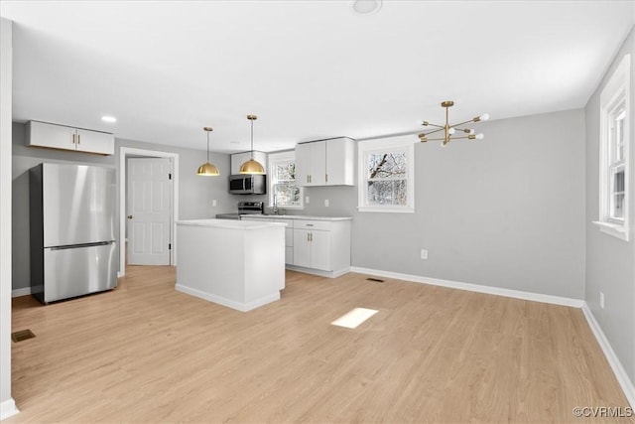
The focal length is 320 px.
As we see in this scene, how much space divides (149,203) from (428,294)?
5.16m

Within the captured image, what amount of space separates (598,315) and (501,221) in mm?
1457

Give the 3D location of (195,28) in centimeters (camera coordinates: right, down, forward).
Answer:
(-77, -117, 202)

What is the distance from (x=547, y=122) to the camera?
3.76 metres

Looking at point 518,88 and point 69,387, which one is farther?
point 518,88

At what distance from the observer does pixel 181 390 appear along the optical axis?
204cm

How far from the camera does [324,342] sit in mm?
2752

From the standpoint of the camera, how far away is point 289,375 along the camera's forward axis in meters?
2.22

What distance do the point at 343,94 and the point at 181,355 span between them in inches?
109

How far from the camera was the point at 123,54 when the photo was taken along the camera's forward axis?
93.0 inches

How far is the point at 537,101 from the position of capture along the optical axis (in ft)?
11.1

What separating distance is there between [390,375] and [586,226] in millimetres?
2944

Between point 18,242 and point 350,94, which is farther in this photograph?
point 18,242

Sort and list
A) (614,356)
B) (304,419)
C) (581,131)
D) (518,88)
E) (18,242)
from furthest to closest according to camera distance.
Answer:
1. (18,242)
2. (581,131)
3. (518,88)
4. (614,356)
5. (304,419)

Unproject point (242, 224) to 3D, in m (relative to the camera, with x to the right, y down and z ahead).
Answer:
(-0.91, 0.16, 3.86)

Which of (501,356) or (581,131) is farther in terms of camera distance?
(581,131)

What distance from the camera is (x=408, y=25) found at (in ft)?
6.49

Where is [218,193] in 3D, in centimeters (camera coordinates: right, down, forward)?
(-212, -41, 683)

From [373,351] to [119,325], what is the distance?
8.11 ft

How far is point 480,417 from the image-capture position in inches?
70.4

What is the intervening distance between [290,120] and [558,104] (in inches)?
121

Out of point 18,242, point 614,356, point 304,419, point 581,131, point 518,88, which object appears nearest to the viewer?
point 304,419

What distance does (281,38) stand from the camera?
213 cm
